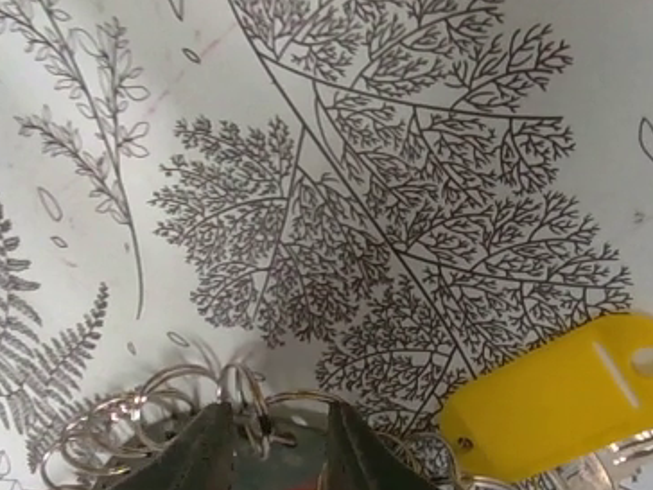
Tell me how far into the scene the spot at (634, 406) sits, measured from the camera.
12.7 cm.
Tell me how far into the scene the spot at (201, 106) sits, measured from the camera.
14.2 cm.
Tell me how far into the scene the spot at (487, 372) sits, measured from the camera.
14.0 cm.
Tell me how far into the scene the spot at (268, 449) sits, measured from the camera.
16.2 cm.
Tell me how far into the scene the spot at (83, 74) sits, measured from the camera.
14.9 cm.
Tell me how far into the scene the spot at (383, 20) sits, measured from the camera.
12.5 cm.
